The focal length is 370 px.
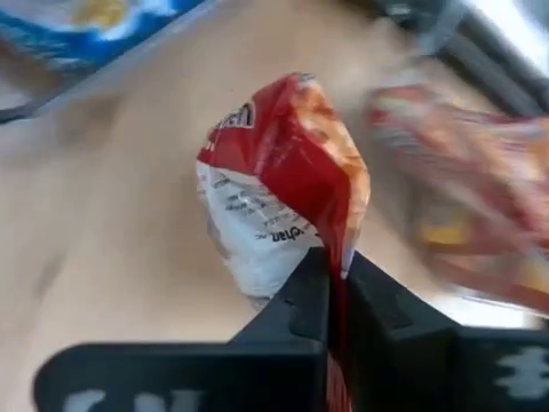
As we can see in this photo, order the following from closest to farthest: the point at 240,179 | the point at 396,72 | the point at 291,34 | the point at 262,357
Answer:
the point at 262,357
the point at 240,179
the point at 291,34
the point at 396,72

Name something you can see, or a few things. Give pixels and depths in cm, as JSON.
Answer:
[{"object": "red Maruchan packet", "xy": [279, 182], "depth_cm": 10.0}]

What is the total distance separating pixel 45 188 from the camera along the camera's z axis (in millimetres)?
177

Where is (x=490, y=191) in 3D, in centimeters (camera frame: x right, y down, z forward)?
(15.1, -1.0, 25.4)

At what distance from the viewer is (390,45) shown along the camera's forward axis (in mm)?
317

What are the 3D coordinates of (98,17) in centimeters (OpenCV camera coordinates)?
(-7.1, -7.6, 15.2)

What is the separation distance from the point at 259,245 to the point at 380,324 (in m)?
0.05

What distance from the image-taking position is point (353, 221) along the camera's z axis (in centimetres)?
8.7

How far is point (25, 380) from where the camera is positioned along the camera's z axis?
6.47 inches

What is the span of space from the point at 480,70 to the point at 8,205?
16.26 inches

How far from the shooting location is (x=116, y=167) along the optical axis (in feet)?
0.64

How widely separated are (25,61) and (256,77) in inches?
4.95

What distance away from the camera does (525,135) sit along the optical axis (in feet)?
0.87

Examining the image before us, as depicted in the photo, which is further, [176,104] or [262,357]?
[176,104]

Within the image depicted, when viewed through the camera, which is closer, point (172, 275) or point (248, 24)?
point (172, 275)

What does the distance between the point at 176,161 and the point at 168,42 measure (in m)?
0.07

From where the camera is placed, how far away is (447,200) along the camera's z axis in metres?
0.28

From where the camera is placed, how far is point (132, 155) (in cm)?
19.9
